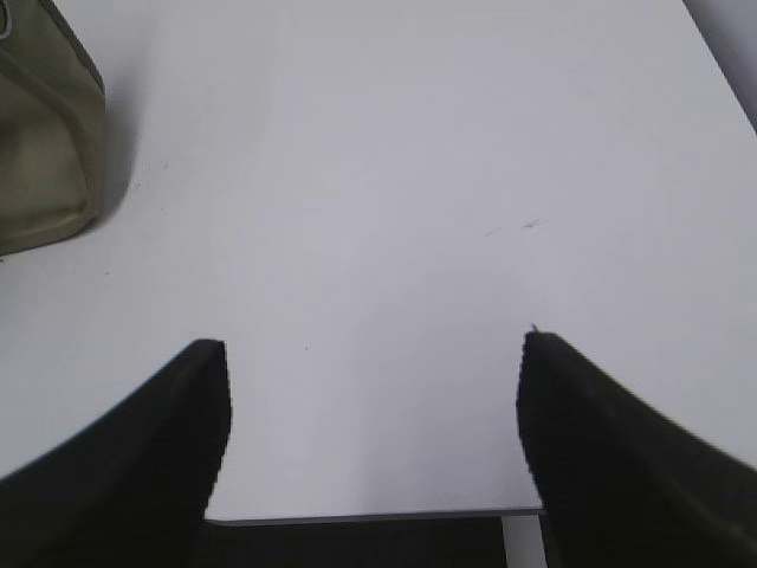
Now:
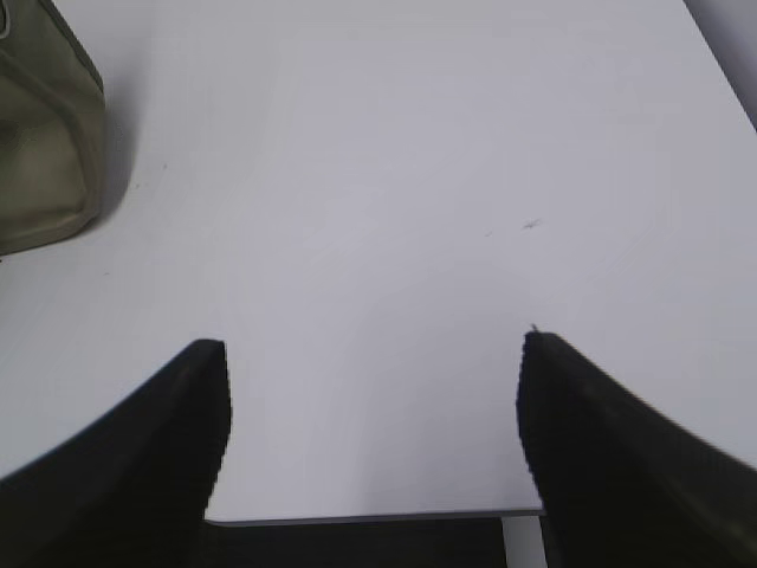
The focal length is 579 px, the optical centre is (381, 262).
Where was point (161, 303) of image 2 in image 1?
[162, 303]
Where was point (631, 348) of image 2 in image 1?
[630, 348]
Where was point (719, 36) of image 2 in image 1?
[719, 36]
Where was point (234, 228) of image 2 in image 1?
[235, 228]
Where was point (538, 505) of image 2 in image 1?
[538, 505]
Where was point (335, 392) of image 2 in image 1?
[335, 392]
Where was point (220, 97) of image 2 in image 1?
[220, 97]
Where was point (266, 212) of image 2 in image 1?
[267, 212]
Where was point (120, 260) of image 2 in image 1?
[120, 260]
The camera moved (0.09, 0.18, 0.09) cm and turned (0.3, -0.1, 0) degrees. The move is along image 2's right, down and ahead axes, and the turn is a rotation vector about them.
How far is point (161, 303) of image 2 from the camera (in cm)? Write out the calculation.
In image 1: (162, 303)
Lens distortion: small
Without the rotation = (162, 303) rotated by (-0.3, 0.1, 0) degrees = (163, 306)
Disparity in y = 306 - 303 = 3 px, too small to triangulate
Estimated depth ~ 37.1 cm
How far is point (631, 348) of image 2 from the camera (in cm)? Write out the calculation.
In image 1: (630, 348)
Lens distortion: small
Without the rotation = (630, 348) rotated by (-0.3, 0.1, 0) degrees = (631, 351)
Disparity in y = 351 - 348 = 3 px, too small to triangulate
Estimated depth ~ 33.0 cm
